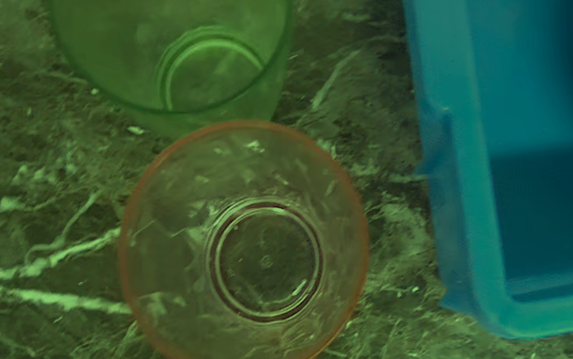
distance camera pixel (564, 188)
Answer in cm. 24.9
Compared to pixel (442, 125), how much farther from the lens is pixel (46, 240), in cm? 9.1
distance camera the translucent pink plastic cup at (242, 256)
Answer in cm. 25.7
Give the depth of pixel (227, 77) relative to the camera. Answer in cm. 27.6
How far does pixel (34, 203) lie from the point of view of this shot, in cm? 26.8
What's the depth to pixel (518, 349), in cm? 24.0
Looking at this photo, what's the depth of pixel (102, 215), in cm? 26.6
